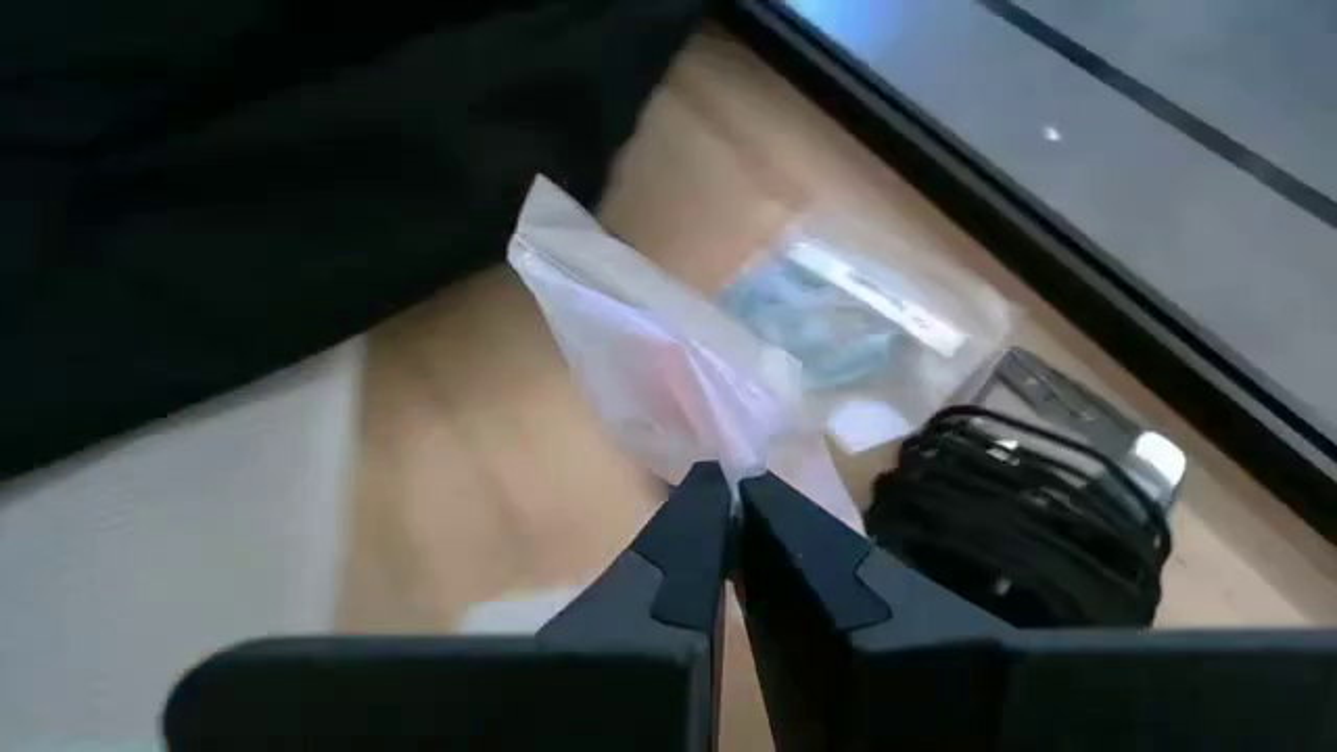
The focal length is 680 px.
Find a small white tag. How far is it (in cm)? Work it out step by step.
Position in the image: (907, 314)
Edge pixels: (797, 245), (958, 347)
Apparent size = √((958 - 797)² + (347 - 245)²) = 191 px
True size ≈ 7.8 cm
Distance = focal length × true size / apparent size = 680 × 7.8 / 191 = 27.8 cm
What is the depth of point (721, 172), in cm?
31.3
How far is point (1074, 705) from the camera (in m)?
0.036
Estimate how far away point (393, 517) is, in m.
0.234
